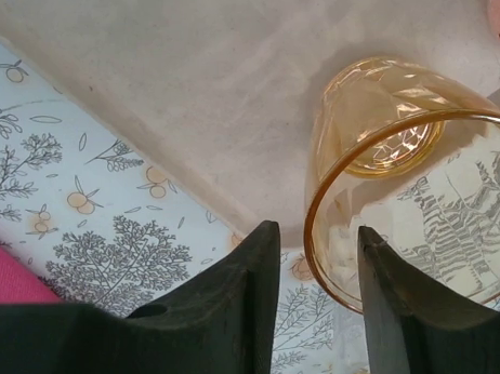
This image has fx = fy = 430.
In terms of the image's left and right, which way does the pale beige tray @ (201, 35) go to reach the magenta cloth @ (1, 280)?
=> Left.
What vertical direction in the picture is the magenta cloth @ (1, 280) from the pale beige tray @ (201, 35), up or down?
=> Down.
